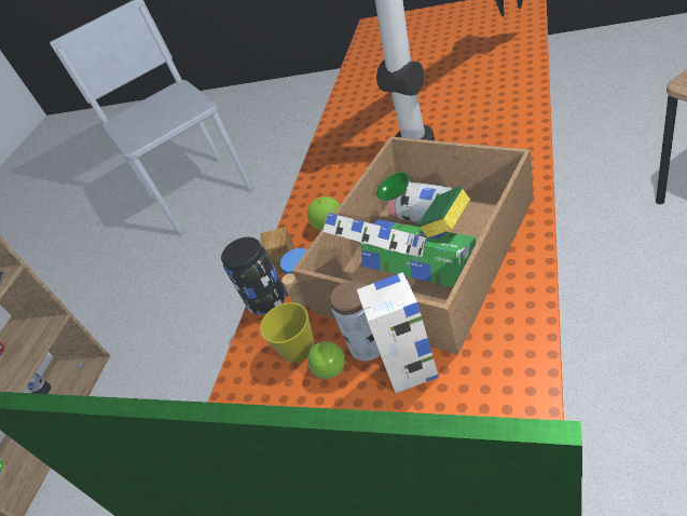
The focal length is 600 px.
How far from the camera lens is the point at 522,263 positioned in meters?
1.091

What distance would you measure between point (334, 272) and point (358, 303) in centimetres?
24.3

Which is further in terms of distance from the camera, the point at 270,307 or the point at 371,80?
the point at 371,80

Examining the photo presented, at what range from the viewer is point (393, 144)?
1.275m

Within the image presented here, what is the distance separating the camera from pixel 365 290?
884 millimetres

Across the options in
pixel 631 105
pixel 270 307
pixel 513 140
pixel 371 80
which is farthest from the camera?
pixel 631 105

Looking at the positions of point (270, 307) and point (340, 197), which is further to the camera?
point (340, 197)

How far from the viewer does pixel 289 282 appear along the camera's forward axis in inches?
43.56

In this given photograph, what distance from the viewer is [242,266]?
1.082 meters

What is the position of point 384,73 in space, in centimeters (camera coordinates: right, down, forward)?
(8.8, -39.6, 128.8)

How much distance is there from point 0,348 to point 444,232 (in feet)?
5.532

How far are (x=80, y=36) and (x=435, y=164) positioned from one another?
188.7 centimetres

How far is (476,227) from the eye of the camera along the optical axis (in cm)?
118.4

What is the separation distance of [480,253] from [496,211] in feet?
0.299

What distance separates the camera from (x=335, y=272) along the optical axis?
1177mm

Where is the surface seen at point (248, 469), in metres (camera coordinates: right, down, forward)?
(-0.097, 0.216, 0.613)

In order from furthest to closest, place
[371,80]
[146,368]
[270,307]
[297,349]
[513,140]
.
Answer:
1. [146,368]
2. [371,80]
3. [513,140]
4. [270,307]
5. [297,349]

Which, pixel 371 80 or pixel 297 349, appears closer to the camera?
pixel 297 349

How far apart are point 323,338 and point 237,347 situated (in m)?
0.170

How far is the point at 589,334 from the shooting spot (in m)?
1.799

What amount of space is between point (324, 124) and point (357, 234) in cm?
66.6

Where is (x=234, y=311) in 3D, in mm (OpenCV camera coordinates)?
(-416, 204, 2278)

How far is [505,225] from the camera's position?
42.40 inches
